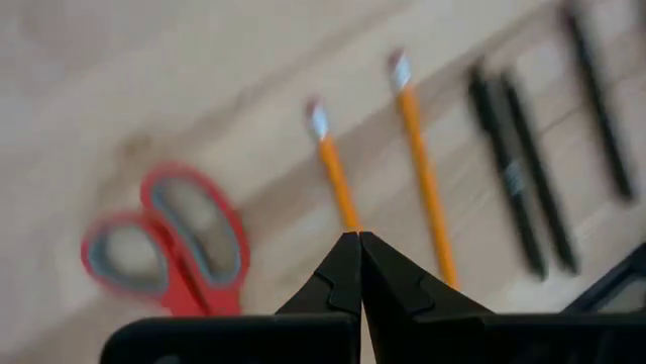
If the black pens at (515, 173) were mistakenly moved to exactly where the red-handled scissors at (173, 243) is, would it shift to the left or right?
Left
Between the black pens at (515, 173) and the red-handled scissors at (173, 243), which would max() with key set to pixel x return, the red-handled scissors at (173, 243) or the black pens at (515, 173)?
The black pens
